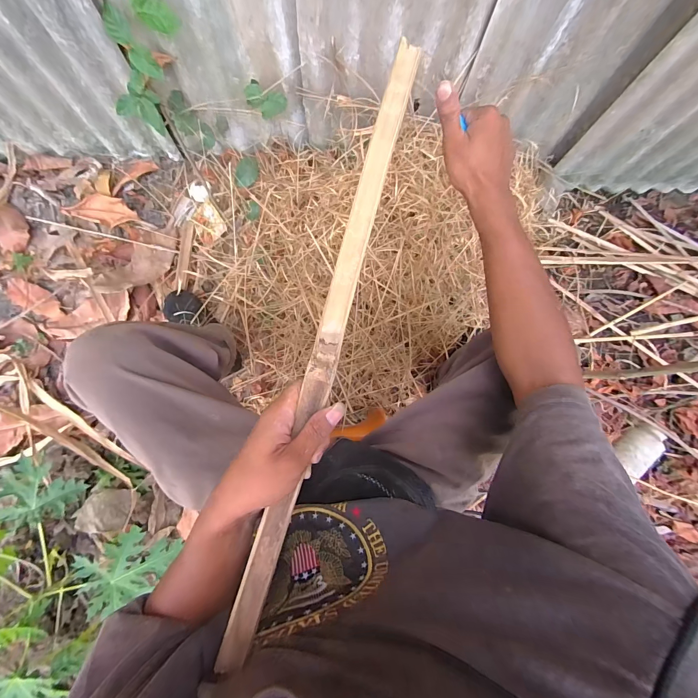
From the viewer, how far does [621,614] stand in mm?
184

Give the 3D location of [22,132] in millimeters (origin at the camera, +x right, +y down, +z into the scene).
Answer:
(-814, -540, 798)

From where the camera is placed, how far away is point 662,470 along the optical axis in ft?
2.785

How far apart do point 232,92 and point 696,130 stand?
1.031 metres

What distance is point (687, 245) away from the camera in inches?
32.47

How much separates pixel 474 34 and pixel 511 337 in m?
0.626

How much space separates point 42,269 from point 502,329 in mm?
1110

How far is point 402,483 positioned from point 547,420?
0.204m

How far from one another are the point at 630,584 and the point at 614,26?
862 millimetres

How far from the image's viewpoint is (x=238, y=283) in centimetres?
81.6

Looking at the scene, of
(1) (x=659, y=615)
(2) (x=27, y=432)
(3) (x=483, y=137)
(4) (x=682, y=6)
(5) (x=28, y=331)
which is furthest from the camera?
(5) (x=28, y=331)

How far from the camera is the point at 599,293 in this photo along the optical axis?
0.883m

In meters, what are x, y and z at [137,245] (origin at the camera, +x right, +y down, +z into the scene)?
(-0.543, -0.267, 0.820)

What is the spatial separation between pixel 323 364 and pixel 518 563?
21.4 centimetres

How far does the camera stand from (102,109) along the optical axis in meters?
0.745

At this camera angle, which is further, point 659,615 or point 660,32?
point 660,32

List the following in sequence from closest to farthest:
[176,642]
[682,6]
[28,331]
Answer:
[176,642], [682,6], [28,331]

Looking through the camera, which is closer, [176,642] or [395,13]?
[176,642]

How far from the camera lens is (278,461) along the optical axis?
0.839 ft

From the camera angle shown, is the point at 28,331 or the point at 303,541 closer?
the point at 303,541

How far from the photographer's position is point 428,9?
571 mm

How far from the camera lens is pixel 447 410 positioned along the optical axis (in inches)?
18.13

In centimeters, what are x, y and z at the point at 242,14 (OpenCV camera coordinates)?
(-19.9, -62.7, 60.0)
